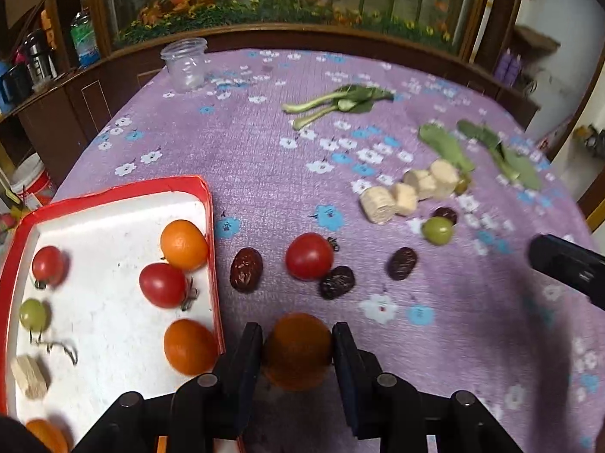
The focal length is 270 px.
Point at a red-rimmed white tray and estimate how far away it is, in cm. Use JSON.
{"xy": [105, 237], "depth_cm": 18.6}
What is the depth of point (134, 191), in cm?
19.1
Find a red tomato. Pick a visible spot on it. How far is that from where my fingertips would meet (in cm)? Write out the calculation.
Where the fingertips would meet: at (295, 331), depth ~ 13.1 cm
Red tomato: at (308, 255), depth ~ 17.1 cm
Ahead = object depth - fingertip depth = 17.1 - 13.1 = 4.0 cm
Right of the fingertips ~ 0.8 cm
Down from the fingertips ~ -3.9 cm
Distance = sqrt(ahead**2 + right**2 + down**2) = sqrt(4.0**2 + 0.8**2 + (-3.9)**2) = 5.6 cm
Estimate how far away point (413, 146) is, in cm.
28.9
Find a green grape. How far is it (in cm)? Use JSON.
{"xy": [437, 229], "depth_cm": 20.1}
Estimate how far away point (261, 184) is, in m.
0.23
